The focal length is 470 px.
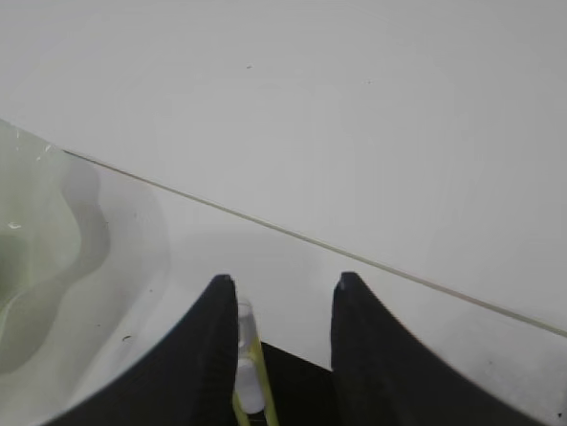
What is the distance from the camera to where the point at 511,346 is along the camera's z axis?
0.275 meters

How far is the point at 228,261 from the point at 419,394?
249 mm

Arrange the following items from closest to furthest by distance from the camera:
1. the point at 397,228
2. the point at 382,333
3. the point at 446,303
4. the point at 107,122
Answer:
the point at 382,333 < the point at 446,303 < the point at 397,228 < the point at 107,122

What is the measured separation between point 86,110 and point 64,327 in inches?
8.34

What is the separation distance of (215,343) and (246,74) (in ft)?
1.304

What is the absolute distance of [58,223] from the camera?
0.934 ft

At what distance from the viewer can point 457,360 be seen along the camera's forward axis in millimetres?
270

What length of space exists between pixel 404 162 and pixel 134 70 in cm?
27.4

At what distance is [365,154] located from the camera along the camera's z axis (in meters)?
0.380

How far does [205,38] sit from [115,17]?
0.114 m

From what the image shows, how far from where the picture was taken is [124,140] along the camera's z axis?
391 mm

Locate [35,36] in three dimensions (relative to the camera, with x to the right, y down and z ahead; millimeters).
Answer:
(-262, -187, 494)

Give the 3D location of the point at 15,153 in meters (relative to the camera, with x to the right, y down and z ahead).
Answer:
(-0.183, -0.041, 0.323)

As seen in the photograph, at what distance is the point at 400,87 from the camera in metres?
0.438

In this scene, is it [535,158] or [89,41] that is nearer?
[535,158]

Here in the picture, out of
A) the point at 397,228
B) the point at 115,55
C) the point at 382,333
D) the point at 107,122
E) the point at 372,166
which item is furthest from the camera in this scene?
the point at 115,55

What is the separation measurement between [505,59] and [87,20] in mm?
447

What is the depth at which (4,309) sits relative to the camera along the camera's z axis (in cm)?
28.6

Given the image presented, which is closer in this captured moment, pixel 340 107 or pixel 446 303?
pixel 446 303

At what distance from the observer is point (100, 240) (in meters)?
0.324

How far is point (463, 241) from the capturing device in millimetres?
324

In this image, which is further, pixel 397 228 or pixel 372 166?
pixel 372 166

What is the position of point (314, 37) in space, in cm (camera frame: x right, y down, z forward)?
(3.3, -18.7, 49.5)
